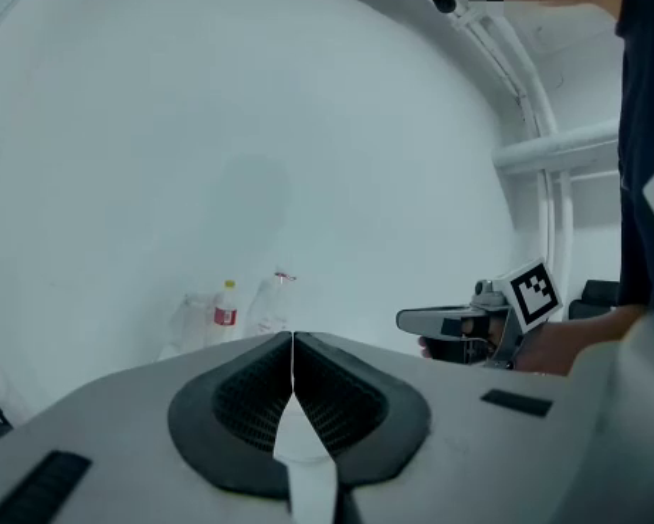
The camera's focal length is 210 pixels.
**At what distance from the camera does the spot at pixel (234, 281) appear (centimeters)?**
60.3

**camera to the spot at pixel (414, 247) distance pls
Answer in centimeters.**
97.0

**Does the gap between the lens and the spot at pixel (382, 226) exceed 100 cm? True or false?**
false

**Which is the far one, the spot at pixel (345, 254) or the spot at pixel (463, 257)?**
spot at pixel (463, 257)

